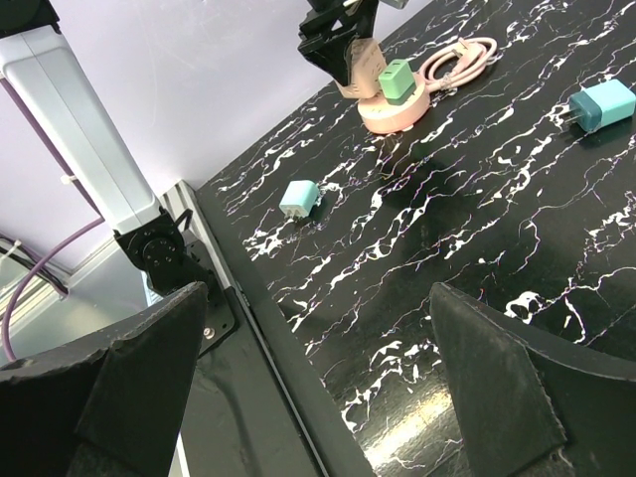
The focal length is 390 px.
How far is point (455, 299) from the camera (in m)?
0.123
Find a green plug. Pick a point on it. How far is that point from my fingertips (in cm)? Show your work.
Where the fingertips would meet: at (317, 293), depth ≈ 14.9 cm
Green plug: at (396, 79), depth ≈ 49.8 cm
Forward = object depth - fingertip depth = 49.8 - 14.9 = 34.9 cm
Right of the fingertips ≈ 9.7 cm
Down from the fingertips ≈ -22.9 cm
Straight-line distance = √(forward² + right² + down²) = √(34.9² + 9.7² + (-22.9)²) = 42.9 cm
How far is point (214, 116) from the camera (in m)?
0.724
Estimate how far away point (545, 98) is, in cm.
45.9
